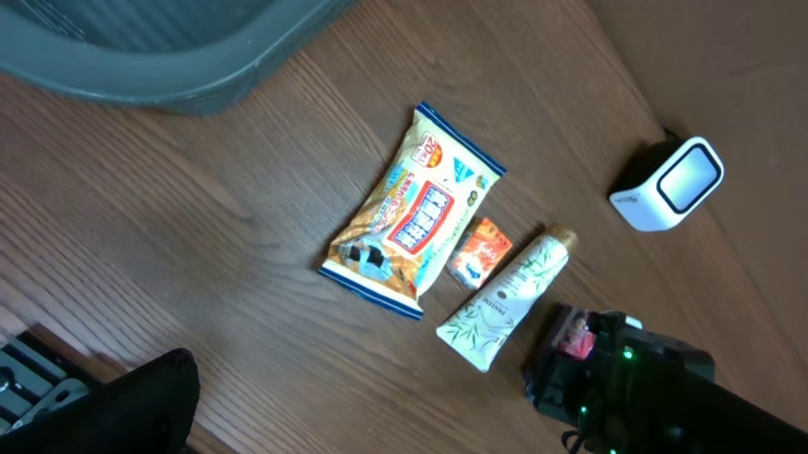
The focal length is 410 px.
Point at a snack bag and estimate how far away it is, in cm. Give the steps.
Pixel: (392, 250)
Edge pixels: (366, 298), (459, 133)
Apparent size = √((459 − 366)² + (298 − 133)²) = 189 px
Physical size ≈ 21.6 cm
Depth = focal length × physical size ÷ apparent size = 410 × 21.6 ÷ 189 = 46.9 cm
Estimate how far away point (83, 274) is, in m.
0.37
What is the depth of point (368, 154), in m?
0.47
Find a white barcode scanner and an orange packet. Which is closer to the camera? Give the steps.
White barcode scanner: pixel (672, 175), depth ≈ 55.0 cm
Orange packet: pixel (484, 247), depth ≈ 49.7 cm
Depths: 49.7 < 55.0
Answer: orange packet
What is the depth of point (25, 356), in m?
0.35
